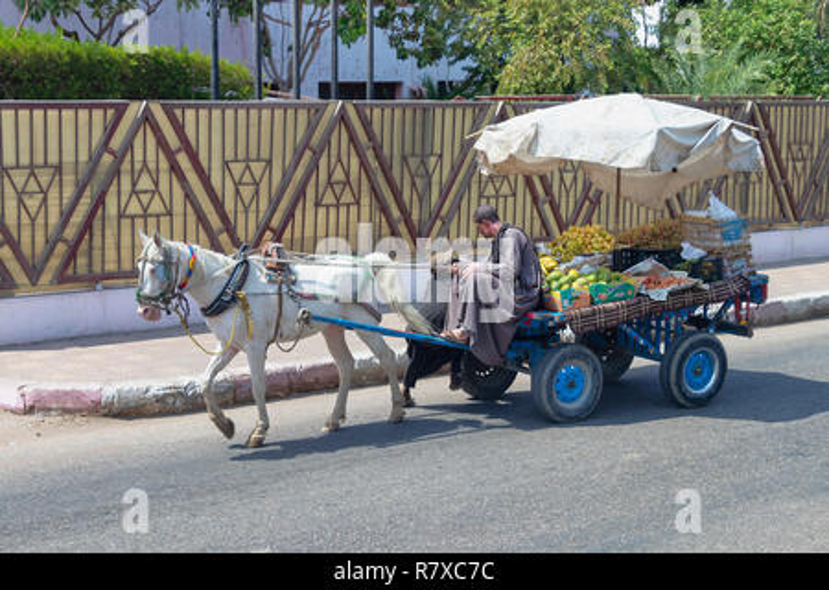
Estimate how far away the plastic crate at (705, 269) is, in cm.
996.1
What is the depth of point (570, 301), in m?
8.992
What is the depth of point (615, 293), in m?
9.195
